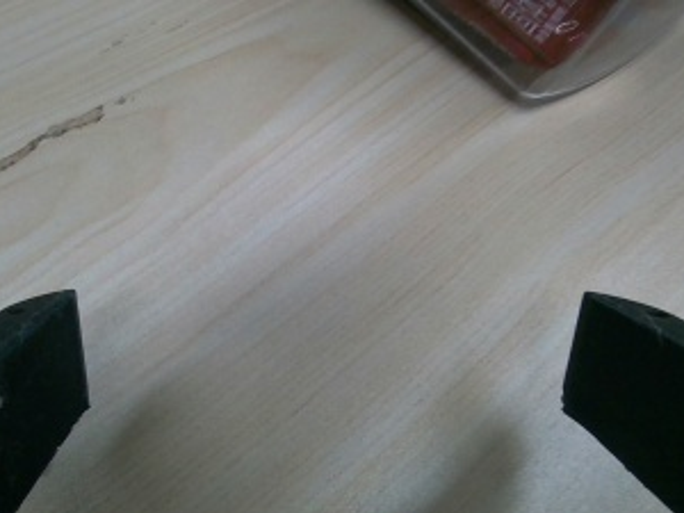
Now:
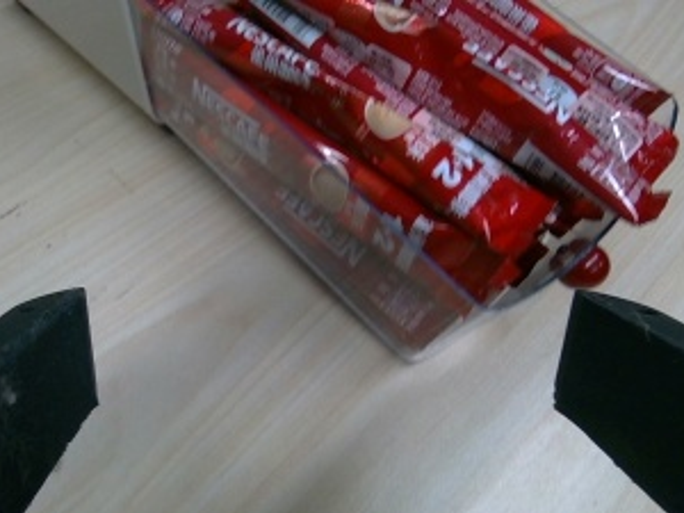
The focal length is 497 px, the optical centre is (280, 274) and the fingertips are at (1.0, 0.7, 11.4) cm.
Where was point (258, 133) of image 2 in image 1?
out of view
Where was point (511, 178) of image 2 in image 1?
out of view
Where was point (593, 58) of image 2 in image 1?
out of view
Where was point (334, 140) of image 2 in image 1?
out of view
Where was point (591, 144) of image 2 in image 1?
out of view
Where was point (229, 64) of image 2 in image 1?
out of view
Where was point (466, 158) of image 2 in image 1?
out of view
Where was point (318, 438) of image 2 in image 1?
[413, 177]
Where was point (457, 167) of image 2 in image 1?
out of view
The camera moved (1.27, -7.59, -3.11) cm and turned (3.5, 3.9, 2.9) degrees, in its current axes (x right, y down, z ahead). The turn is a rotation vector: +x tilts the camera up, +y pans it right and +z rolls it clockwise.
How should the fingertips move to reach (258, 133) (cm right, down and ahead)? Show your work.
In image 1: out of view, so can't triangulate
Depth by eye ~ 15.8 cm
Right of the camera = (x - centre x) * depth / focal length = (258 - 280) * 15.8 / 497 = -0.7 cm
Down from the camera = (y - centre y) * depth / focal length = (133 - 274) * 15.8 / 497 = -4.5 cm
From the fingertips = (right, down, depth) - fingertips = (-0.7, -4.5, 15.8) - (1.0, 0.7, 11.4) = (-1.7, -5.2, 4.4) cm
Between the fingers? no
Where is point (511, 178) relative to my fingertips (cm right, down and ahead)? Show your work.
In image 1: out of view, so can't triangulate
Depth by eye ~ 13.4 cm
Right of the camera = (x - centre x) * depth / focal length = (511 - 280) * 13.4 / 497 = 6.2 cm
Down from the camera = (y - centre y) * depth / focal length = (178 - 274) * 13.4 / 497 = -2.6 cm
From the fingertips = (right, down, depth) - fingertips = (6.2, -2.6, 13.4) - (1.0, 0.7, 11.4) = (5.2, -3.3, 2.0) cm
Between the fingers? no
